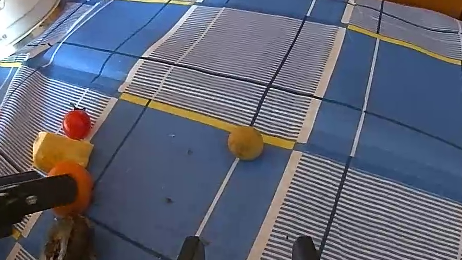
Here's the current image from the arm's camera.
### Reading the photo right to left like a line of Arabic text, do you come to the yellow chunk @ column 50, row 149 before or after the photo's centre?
after

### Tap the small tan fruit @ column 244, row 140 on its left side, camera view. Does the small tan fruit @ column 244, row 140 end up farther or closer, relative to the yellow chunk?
farther

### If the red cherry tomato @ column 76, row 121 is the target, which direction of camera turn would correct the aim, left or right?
left

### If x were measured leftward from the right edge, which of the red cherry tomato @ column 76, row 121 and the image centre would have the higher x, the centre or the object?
the object

